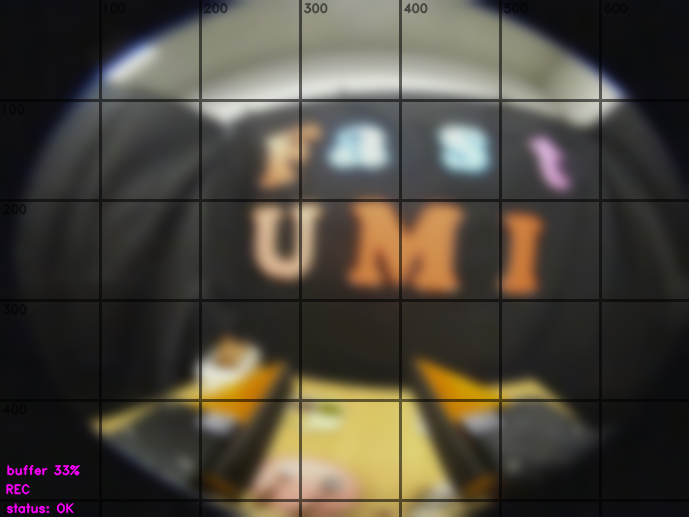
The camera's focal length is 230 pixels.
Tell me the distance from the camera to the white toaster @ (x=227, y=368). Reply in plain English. The depth is 450 millimetres.
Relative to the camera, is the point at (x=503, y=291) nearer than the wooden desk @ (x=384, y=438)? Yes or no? no
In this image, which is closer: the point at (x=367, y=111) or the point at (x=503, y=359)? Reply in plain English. The point at (x=503, y=359) is the nearer one.
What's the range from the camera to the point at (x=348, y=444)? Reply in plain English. Close to 363 millimetres.
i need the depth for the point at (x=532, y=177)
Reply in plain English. The depth is 584 millimetres.
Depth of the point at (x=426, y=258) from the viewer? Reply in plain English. Depth: 716 millimetres.
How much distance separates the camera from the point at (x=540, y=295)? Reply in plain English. Approximately 592 millimetres.
